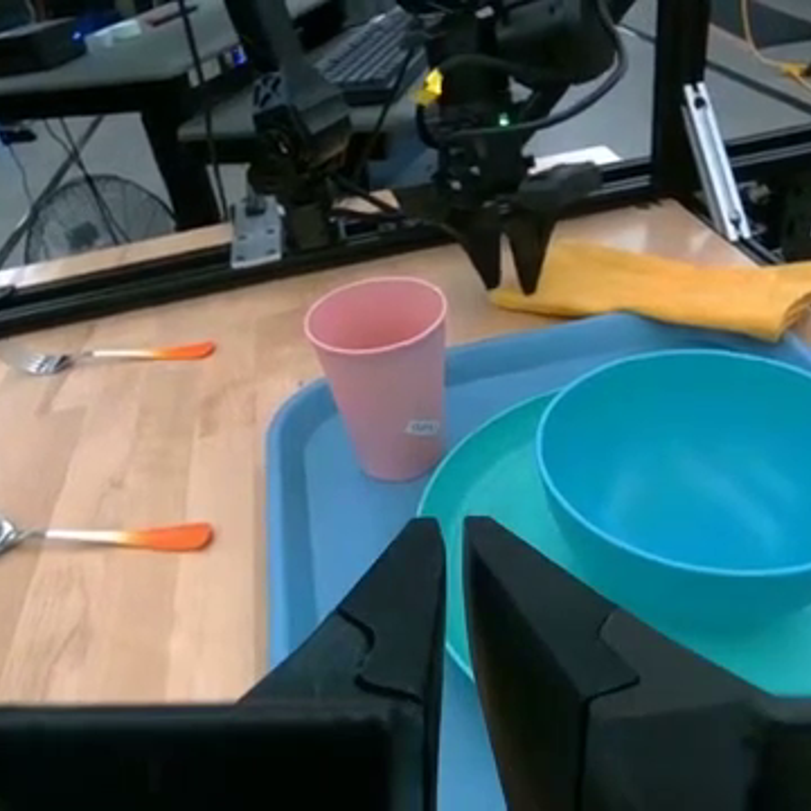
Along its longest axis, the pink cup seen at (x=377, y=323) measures 0.119m.
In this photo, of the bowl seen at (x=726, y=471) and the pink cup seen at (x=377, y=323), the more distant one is the pink cup.
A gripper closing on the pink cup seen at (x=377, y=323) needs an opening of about 0.066m.
